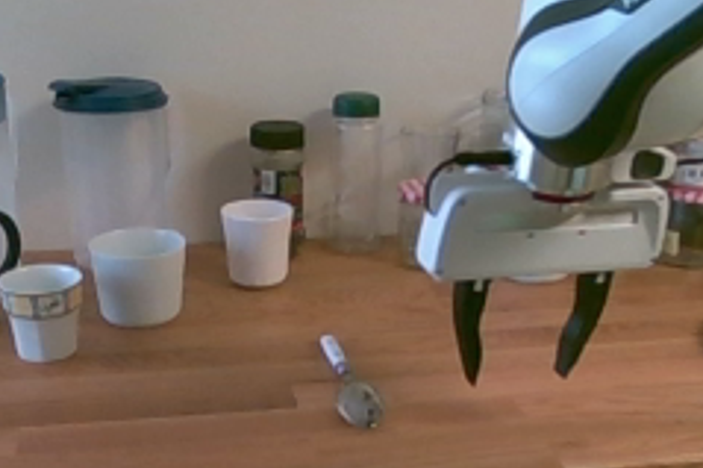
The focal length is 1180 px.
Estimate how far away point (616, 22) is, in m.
0.68
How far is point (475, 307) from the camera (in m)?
0.92
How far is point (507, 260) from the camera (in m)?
0.90
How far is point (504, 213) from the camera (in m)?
0.88
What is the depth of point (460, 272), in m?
0.89
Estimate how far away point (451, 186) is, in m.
0.87
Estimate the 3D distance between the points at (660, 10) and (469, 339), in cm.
33.8
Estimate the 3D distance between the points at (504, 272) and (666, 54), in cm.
26.3
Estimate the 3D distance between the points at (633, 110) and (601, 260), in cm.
23.6
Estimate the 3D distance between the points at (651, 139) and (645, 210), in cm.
18.2
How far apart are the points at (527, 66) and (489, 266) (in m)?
0.20
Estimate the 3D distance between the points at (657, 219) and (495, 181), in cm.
14.1
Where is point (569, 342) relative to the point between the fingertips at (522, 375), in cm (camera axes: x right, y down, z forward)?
3.9, -2.7, -0.1
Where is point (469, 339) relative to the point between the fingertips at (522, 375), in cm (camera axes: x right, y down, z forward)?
-4.9, -2.8, -3.6
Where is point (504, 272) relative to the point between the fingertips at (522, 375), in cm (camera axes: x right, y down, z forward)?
-2.9, -7.8, -7.5
